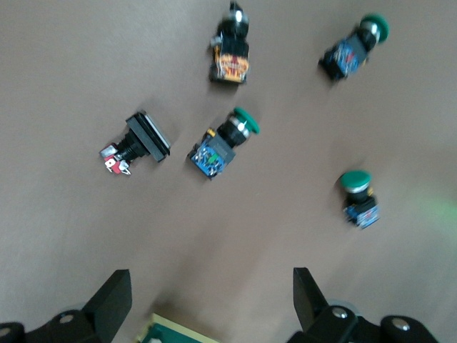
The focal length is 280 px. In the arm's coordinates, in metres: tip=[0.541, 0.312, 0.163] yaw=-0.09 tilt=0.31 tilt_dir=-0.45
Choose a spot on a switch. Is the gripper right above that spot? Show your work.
Switch: at (172, 331)
Spot straight below the gripper: (177, 195)
Error right in the image ≈ -0.018 m
Error up in the image ≈ -0.164 m
Image right, in the arm's axes = (cos(yaw), sin(yaw)) = (cos(-0.09), sin(-0.09)) = (0.996, -0.090)
Image up, in the arm's axes = (-sin(yaw), cos(yaw)) = (0.090, 0.996)
Move = error right × image right + error up × image up = -0.018 × (0.996, -0.090) + (-0.164) × (0.090, 0.996) = (-0.033, -0.162) m
Target = tip + move = (0.541, 0.312) + (-0.033, -0.162) = (0.508, 0.150) m
Distance to move = √((-0.033)² + (-0.162)²) = 0.165 m
Lined up (within 0.02 m)? 0.165 ≥ 0.02, so no
